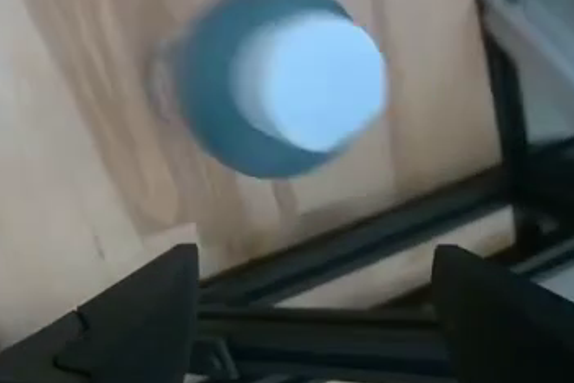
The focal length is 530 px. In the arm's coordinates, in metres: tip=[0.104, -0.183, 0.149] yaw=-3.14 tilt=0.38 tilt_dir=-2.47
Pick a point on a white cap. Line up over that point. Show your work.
White cap: at (309, 84)
Going straight down, the gripper lands at: (201, 169)
Error right in the image ≈ -0.003 m
Error up in the image ≈ 0.036 m
Image right, in the arm's axes = (cos(yaw), sin(yaw)) = (cos(-3.14), sin(-3.14)) = (-1.000, -0.002)
Image up, in the arm's axes = (-sin(yaw), cos(yaw)) = (0.002, -1.000)
Move = error right * image right + error up * image up = -0.003 * (-1.000, -0.002) + 0.036 * (0.002, -1.000) = (0.003, -0.036) m
New position = tip + move = (0.104, -0.183) + (0.003, -0.036) = (0.107, -0.219) m
Distance to move = sqrt(0.003^2 + (-0.036)^2) = 0.036 m
Lined up before moving (within 0.02 m)? 0.036 >= 0.02, so no
